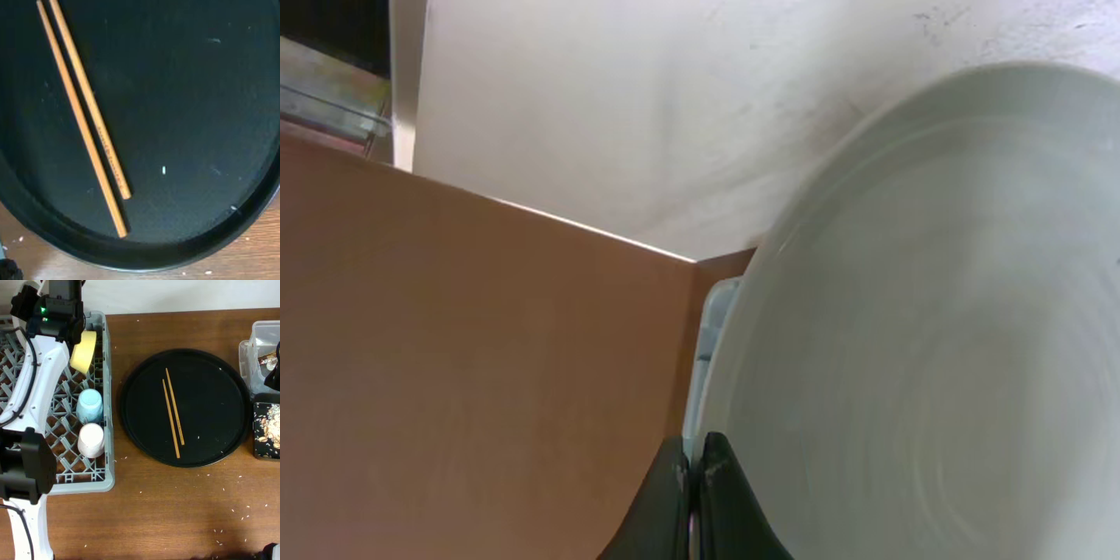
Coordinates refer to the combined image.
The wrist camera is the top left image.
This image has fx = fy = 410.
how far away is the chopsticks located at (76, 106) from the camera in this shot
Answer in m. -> 0.414 m.
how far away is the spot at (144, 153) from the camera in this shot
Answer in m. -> 0.388 m.
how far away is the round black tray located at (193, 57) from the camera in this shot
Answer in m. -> 0.347 m.
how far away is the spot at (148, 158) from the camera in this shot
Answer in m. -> 0.387 m.
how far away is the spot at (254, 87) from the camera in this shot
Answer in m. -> 0.326 m.
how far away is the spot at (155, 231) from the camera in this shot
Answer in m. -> 0.397 m.
